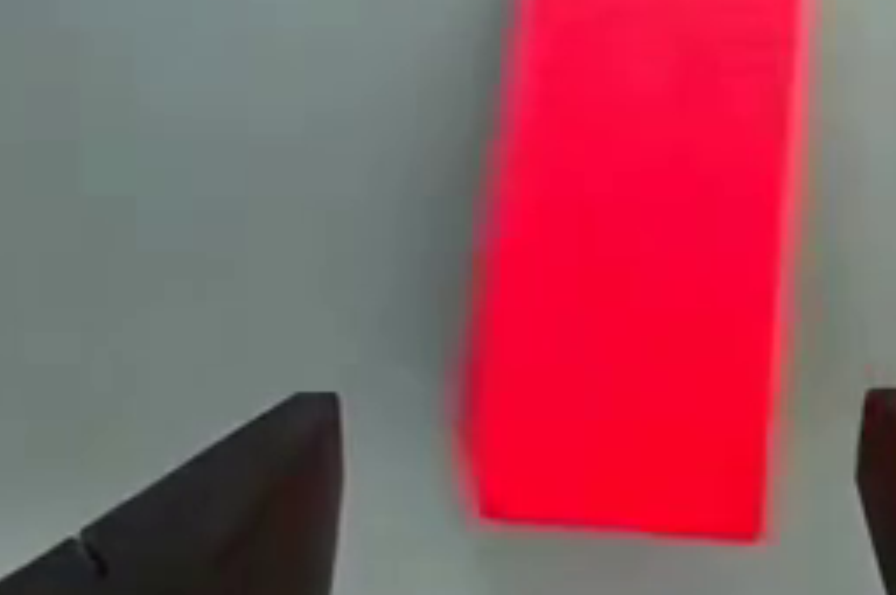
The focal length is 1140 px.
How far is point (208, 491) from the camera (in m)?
0.081
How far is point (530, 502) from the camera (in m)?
0.122
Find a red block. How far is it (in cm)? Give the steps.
Position in the image: (631, 211)
Edges: (492, 195), (792, 222)
Apparent size = sqrt((792 - 492)**2 + (222 - 195)**2) = 301 px
Physical size ~ 3.4 cm
Distance from the camera = focal length * physical size / apparent size = 1140 * 3.4 / 301 = 12.9 cm
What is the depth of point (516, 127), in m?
0.122
